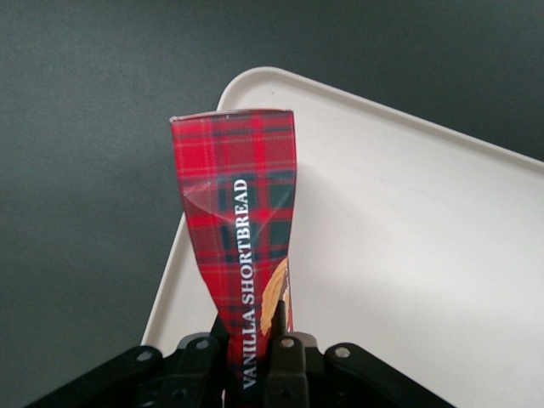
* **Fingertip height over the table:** 8.1 centimetres
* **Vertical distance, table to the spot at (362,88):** 0.0 centimetres
